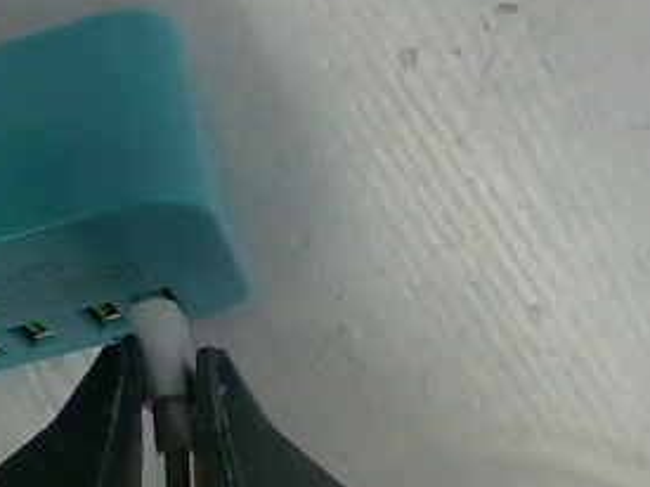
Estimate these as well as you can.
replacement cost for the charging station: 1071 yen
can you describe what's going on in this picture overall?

a dark two-jawed gripper is holding a white plug at one of the ports on a teal, box-shaped device. the device sits on a pale, worn-looking surface with faint grain lines, and most of the right side is empty.

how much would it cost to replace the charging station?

it would cost 1071 yen to replace.

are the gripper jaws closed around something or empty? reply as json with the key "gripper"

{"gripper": "closed around something"}

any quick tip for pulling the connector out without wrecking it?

grip the plug, pull straight out

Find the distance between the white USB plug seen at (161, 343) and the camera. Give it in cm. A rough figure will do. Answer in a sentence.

It's 14 cm away.

